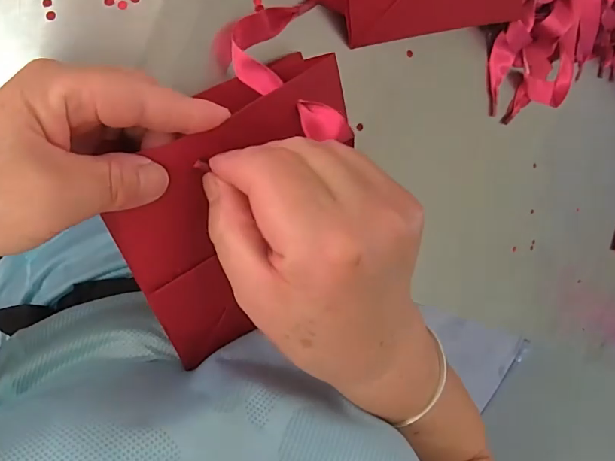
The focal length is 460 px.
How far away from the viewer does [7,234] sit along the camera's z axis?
12.9 cm

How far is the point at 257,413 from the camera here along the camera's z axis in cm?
20.1

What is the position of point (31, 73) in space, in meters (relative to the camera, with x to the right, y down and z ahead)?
(-0.092, -0.059, 0.135)

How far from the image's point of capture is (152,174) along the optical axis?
6.82 inches

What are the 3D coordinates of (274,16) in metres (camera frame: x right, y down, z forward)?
(-0.011, -0.115, 0.232)

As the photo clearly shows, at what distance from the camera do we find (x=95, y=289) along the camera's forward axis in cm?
29.0

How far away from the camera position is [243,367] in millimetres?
230

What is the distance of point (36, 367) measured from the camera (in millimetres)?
226

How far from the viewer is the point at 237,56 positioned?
0.221 m

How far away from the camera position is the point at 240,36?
0.222 meters

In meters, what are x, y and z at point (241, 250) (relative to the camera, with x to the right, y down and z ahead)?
(-0.026, 0.008, 0.181)

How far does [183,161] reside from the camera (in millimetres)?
186
